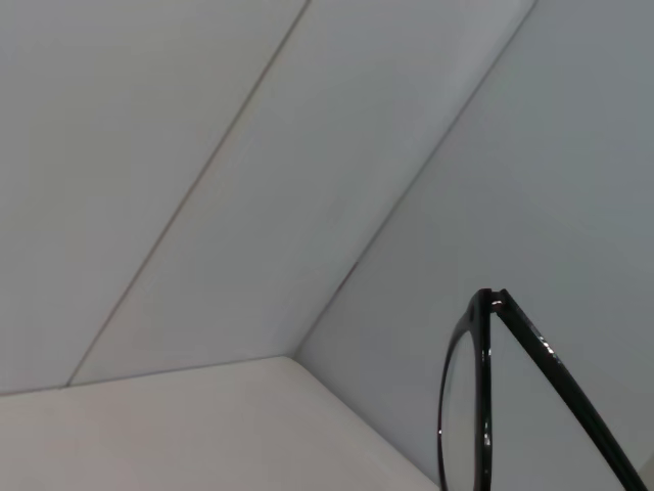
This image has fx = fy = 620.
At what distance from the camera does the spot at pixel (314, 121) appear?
494 mm
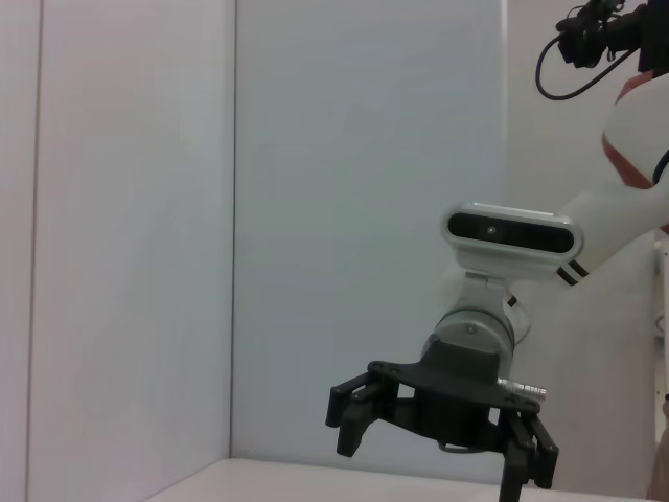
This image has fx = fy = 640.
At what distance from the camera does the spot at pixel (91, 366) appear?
636 mm
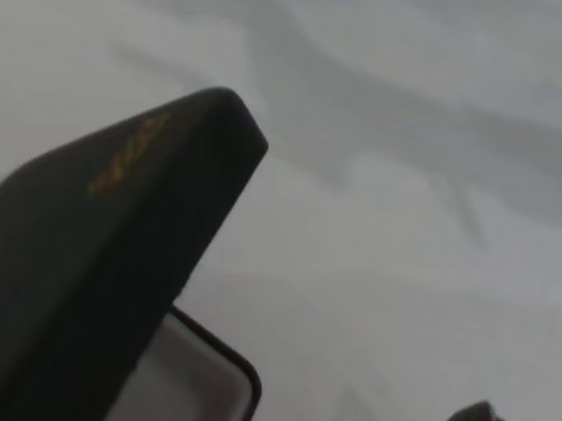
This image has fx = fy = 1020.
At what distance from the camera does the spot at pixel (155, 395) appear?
253 mm
